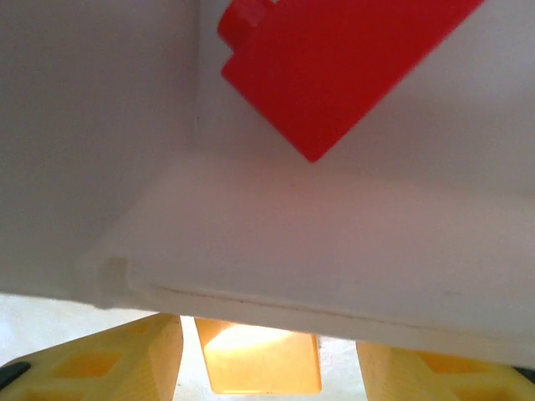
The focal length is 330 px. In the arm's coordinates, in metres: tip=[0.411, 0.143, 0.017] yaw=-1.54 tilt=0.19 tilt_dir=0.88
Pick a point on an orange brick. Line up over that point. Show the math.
Orange brick: at (260, 368)
Going straight down, the gripper lands at: (269, 328)
Error right in the picture ≈ -0.002 m
Error up in the picture ≈ -0.008 m
Picture right, in the arm's axes = (cos(yaw), sin(yaw)) = (cos(-1.54), sin(-1.54)) = (0.031, -1.000)
Picture up, in the arm's axes = (-sin(yaw), cos(yaw)) = (1.000, 0.031)
Move = error right × picture right + error up × picture up = -0.002 × (0.031, -1.000) + (-0.008) × (1.000, 0.031) = (-0.008, 0.002) m
Target = tip + move = (0.411, 0.143) + (-0.008, 0.002) = (0.403, 0.145) m
Length of the move = √((-0.008)² + 0.002²) = 0.008 m
Already lined up (within 0.02 m)? 0.008 < 0.02, so yes
